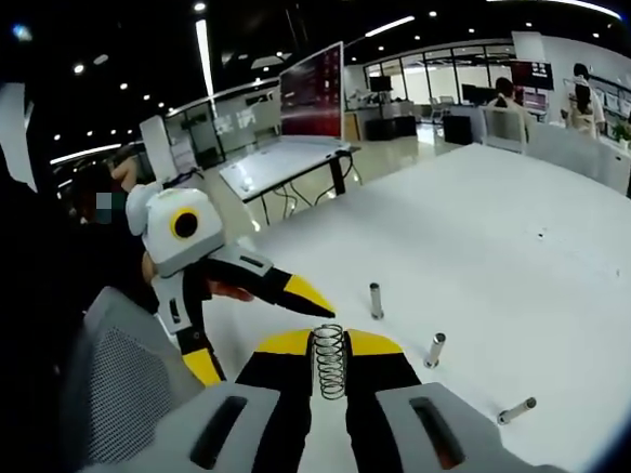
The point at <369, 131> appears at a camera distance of 443cm.
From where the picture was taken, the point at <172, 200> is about 16cm away.
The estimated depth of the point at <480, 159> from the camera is 67cm.
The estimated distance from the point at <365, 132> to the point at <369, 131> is 10cm.
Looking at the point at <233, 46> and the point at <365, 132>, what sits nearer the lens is the point at <233, 46>.
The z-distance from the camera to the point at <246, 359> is 26cm.
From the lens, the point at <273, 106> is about 481cm away.
